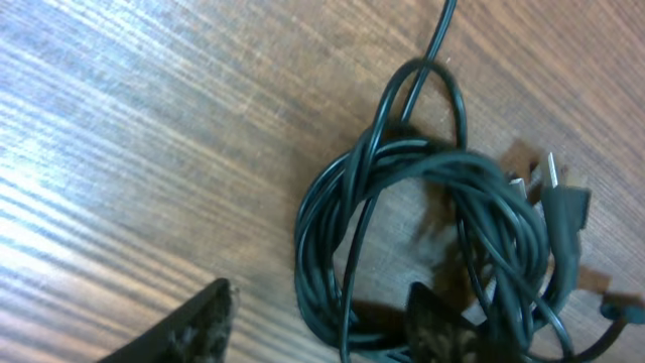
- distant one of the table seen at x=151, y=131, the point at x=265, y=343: The point at x=265, y=343
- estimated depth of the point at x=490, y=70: 4.6 in
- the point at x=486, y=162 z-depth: 4.2 in
